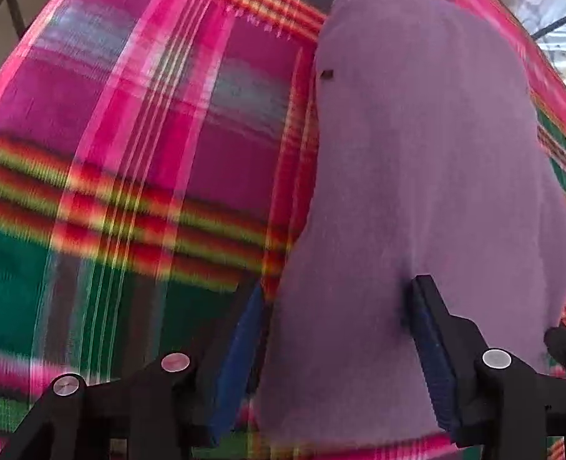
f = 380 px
1. Distance from the spot at pixel [433, 82] to the spot at pixel [100, 234] in mm? Number only.
171
2. Distance from the spot at pixel [377, 157] to the spot at pixel [463, 399] in mm? Number only.
107
3. Distance from the spot at pixel [197, 85] to the spot at pixel [340, 195] in mm? Number only.
95
4. Where along the depth axis is the spot at pixel [340, 195], counting from the camera in mm? Number only.
150
